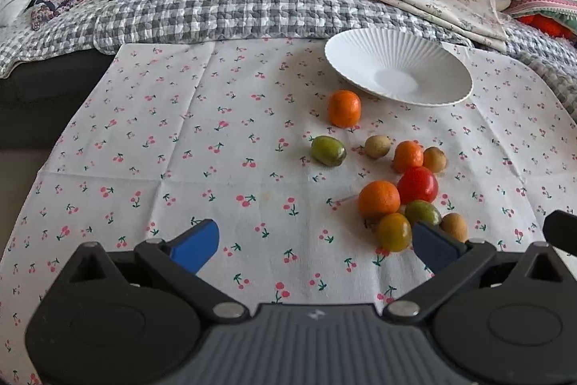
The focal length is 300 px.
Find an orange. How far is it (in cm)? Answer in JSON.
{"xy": [345, 104], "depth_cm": 32.0}
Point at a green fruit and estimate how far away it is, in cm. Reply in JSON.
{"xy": [327, 149], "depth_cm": 28.8}
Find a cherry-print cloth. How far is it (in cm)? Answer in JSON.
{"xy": [185, 135], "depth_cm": 31.6}
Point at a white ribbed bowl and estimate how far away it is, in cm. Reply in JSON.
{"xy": [400, 66], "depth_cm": 44.1}
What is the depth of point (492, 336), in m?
0.045
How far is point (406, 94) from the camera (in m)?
0.394
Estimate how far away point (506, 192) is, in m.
0.286
